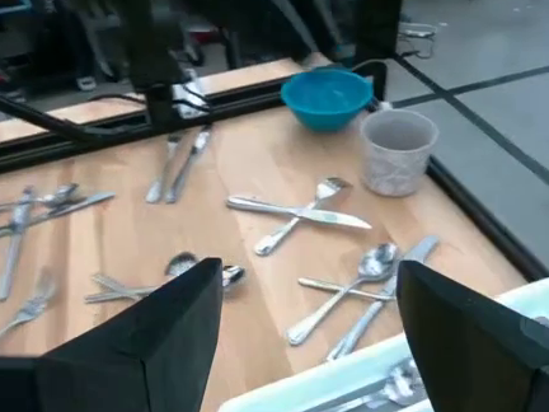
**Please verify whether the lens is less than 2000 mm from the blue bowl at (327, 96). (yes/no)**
Yes

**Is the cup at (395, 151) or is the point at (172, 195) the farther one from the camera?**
The point at (172, 195)

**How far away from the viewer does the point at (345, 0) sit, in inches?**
93.6 in

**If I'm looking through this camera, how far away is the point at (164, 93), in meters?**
0.722 m

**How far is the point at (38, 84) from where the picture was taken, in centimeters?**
263.8 cm

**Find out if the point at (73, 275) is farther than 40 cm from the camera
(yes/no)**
Yes

